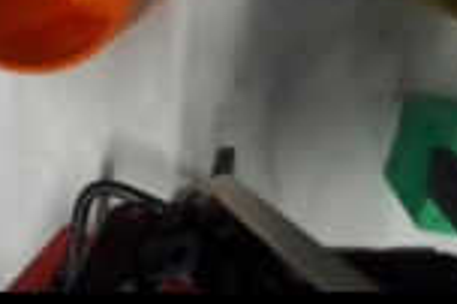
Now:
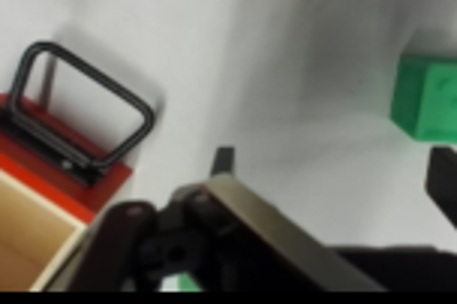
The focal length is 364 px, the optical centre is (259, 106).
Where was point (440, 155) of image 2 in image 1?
on the gripper
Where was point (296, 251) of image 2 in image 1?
on the gripper
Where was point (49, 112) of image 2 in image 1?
hidden
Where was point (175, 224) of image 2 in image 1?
on the gripper
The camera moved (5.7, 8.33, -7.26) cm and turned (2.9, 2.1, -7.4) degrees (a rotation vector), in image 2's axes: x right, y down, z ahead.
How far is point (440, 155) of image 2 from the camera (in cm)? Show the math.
In image 1: it moves with the camera, so can't triangulate
Depth by eye ≈ 13.6 cm
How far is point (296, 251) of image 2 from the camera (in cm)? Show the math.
In image 1: it moves with the camera, so can't triangulate
Depth by eye ≈ 7.7 cm
